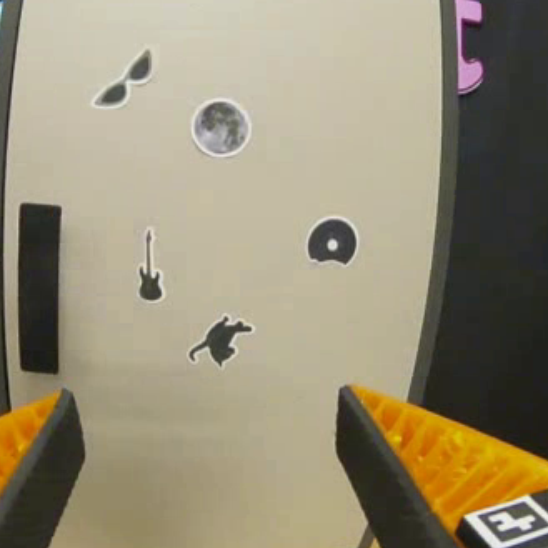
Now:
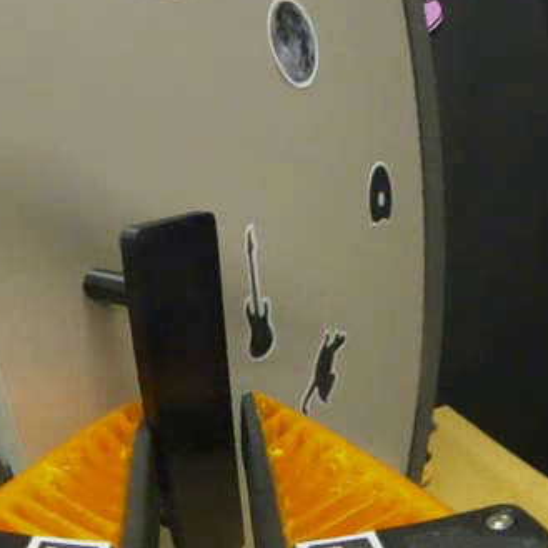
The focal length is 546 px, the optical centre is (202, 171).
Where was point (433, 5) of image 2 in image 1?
[474, 67]
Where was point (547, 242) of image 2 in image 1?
[541, 302]
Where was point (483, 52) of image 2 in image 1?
[514, 118]
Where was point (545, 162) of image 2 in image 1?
out of view
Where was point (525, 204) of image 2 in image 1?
[527, 264]
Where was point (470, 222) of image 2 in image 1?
[471, 275]
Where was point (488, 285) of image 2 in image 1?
[478, 337]
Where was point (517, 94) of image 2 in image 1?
[537, 158]
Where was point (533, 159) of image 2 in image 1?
[542, 222]
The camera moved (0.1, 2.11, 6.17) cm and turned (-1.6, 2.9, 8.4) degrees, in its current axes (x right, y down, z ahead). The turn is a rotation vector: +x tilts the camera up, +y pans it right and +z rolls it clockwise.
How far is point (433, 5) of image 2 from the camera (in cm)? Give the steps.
In image 1: (474, 67)
Lens distortion: too large to triangulate
Depth by eye ≈ 95.4 cm
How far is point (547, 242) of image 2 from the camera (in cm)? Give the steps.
In image 1: (541, 302)
Lens distortion: too large to triangulate
Depth by eye ≈ 96.9 cm
